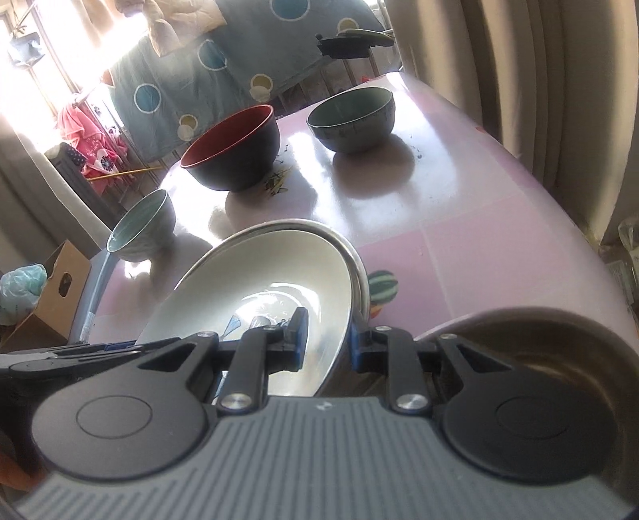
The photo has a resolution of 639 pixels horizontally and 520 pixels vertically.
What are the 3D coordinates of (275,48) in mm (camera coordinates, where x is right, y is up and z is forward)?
(-283, 1105, 1398)

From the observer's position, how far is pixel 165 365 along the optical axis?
7.3 cm

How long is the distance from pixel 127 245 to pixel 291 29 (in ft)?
4.966

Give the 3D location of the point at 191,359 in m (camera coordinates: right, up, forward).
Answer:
(-0.037, -0.030, 0.072)

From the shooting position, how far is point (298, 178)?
382 mm

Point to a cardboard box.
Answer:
(52, 291)

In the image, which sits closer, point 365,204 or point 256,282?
point 256,282

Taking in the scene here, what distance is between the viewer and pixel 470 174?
0.904ft

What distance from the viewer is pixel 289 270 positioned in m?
0.209

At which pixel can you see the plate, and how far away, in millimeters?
[260, 272], 220 millimeters

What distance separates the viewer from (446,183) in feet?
0.917

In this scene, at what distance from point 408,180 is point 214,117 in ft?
6.010

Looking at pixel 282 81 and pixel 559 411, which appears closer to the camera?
pixel 559 411

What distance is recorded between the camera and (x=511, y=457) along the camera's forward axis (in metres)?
0.036

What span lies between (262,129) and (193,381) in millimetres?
370

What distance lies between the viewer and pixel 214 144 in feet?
1.458

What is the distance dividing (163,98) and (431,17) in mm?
1855

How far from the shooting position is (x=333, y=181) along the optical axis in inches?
13.77

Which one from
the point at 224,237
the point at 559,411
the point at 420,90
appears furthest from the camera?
the point at 420,90
